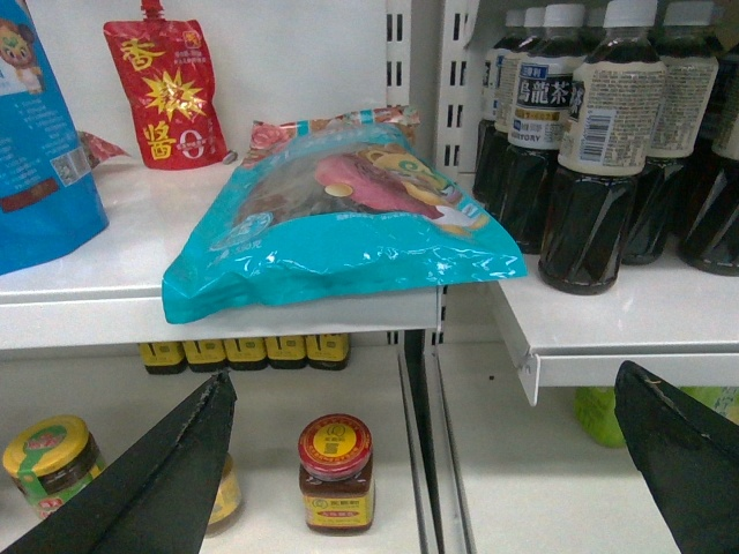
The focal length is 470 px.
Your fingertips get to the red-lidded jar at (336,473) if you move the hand 4.6 centimeters to the left, 28.9 centimeters down and 19.9 centimeters forward.
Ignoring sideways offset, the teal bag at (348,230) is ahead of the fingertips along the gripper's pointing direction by 17.6 centimeters.
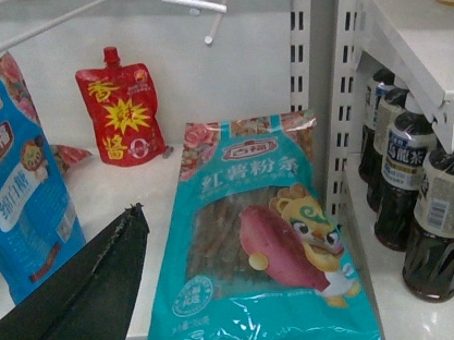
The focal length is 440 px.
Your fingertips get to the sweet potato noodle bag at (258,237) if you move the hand 3.3 centimeters to the left, 25.4 centimeters down and 25.1 centimeters forward.
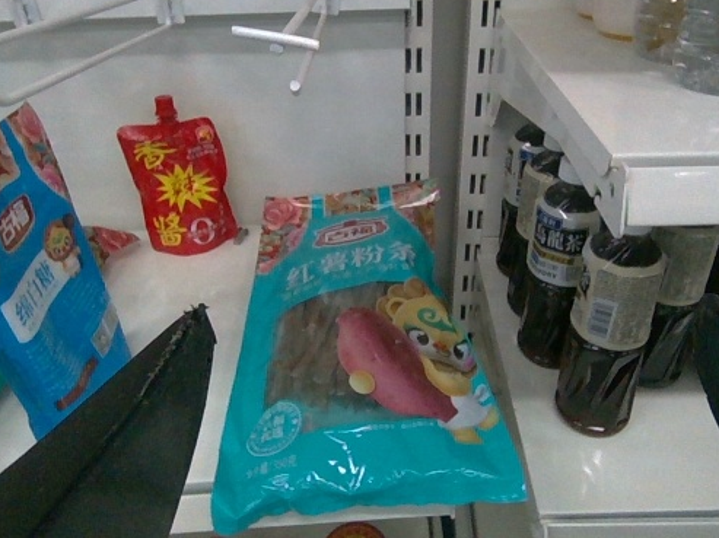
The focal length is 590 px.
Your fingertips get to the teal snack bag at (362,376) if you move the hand 3.2 centimeters to the left, 25.7 centimeters down and 22.6 centimeters forward.
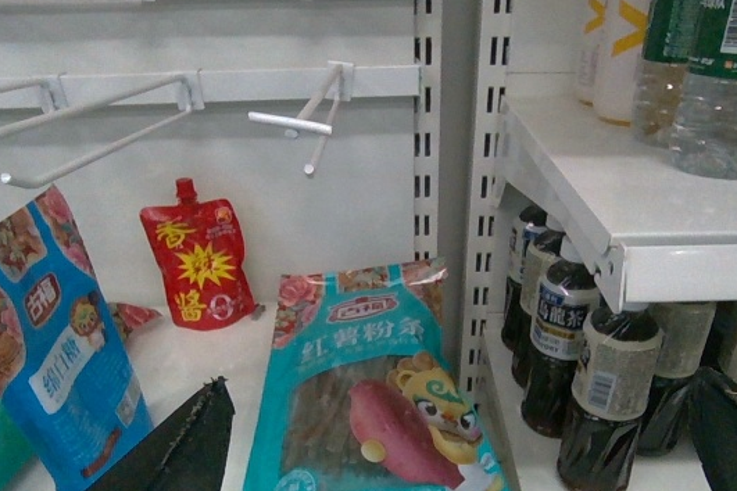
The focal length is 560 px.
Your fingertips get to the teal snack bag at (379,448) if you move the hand 2.7 centimeters to the left, 25.6 centimeters down and 22.3 centimeters forward.
